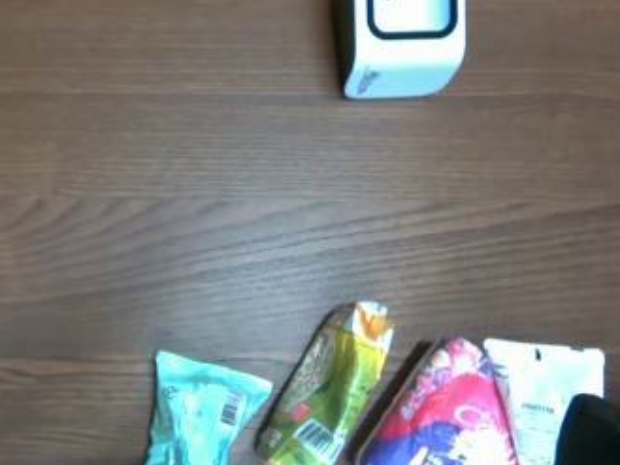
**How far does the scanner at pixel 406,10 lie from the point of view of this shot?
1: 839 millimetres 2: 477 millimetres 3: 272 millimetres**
2

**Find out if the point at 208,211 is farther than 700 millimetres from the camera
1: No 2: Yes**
1

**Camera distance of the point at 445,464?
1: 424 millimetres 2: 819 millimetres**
1

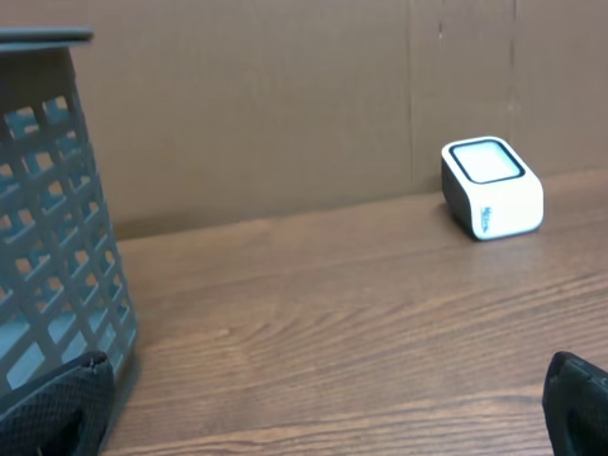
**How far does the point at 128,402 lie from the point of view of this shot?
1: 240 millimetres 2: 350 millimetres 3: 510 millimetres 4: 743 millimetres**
2

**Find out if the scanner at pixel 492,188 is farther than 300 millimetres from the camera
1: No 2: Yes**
2

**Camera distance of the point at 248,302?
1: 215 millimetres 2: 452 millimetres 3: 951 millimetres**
2

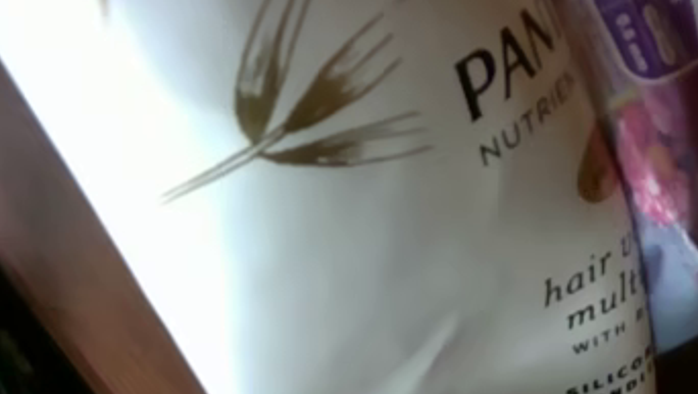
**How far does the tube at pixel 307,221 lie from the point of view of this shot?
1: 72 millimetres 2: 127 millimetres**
1

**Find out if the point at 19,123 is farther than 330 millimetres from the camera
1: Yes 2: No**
1

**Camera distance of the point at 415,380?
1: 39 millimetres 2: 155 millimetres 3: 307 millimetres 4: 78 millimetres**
4

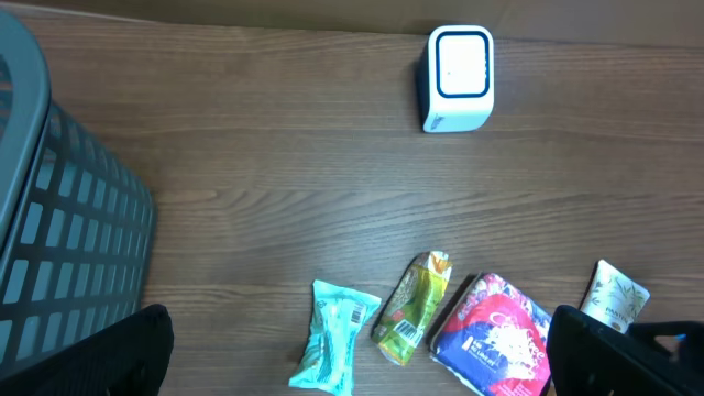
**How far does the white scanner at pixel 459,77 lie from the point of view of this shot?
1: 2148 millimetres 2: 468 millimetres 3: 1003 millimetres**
2

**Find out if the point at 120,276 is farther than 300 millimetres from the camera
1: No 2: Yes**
2

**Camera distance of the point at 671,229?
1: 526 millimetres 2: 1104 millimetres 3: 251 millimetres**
1

